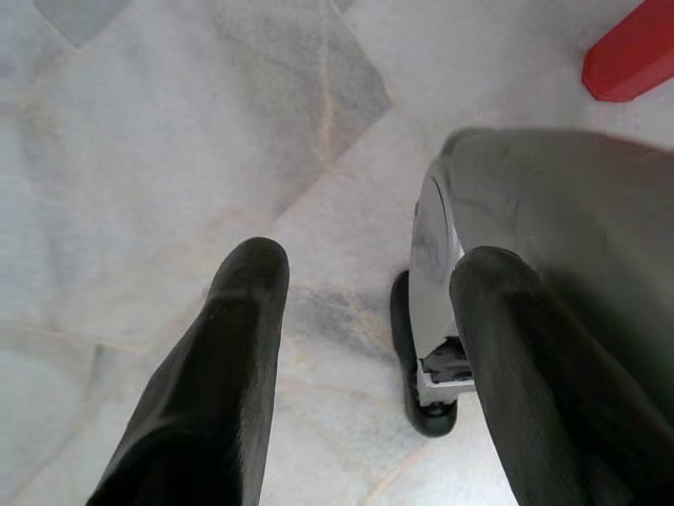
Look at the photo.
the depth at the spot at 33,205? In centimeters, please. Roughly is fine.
56 cm
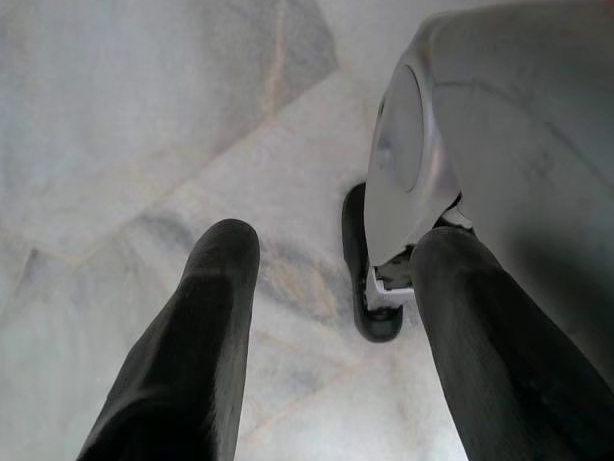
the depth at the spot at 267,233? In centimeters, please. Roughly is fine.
55 cm
